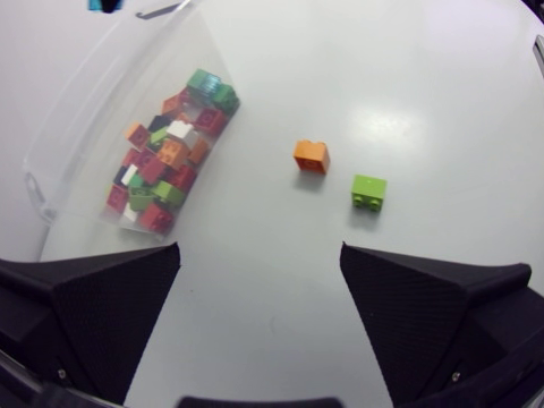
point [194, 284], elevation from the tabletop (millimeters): 0
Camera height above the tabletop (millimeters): 255
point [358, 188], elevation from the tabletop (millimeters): 31
